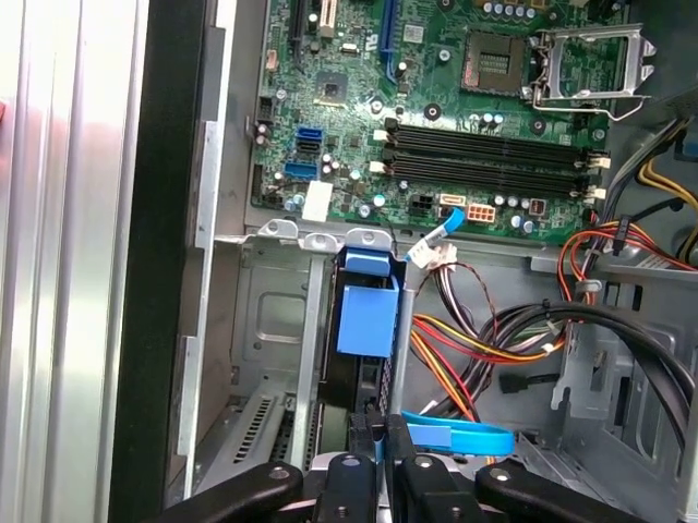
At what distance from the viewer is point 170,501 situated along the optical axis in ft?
0.510

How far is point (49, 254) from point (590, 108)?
0.402 m

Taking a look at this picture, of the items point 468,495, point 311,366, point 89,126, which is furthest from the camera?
point 89,126

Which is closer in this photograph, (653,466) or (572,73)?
(653,466)

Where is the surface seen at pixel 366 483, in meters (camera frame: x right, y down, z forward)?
(0.004, 0.050, 0.100)

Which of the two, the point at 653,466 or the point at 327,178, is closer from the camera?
the point at 653,466

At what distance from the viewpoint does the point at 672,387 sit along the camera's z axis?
0.208m

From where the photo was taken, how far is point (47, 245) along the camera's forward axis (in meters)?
0.319

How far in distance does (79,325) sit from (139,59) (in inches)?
8.00

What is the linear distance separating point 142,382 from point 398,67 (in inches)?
9.66

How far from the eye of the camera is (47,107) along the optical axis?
0.313 meters

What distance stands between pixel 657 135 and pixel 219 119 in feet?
0.966

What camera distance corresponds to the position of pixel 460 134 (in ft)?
0.967

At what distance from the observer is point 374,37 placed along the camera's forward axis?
29.5 cm

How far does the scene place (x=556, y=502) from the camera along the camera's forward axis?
0.093 meters

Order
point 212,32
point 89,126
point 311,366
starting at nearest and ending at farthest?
point 212,32 → point 311,366 → point 89,126

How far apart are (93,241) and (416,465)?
1.001 ft

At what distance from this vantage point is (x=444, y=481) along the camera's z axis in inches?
3.93

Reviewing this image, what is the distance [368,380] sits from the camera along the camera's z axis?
171mm

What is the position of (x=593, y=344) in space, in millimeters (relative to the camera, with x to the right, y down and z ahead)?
(153, 48, 268)

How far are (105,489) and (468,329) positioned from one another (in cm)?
30.4

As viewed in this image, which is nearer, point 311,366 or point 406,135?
point 311,366

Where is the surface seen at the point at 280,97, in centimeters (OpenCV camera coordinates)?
(-4.7, -11.7, 29.5)
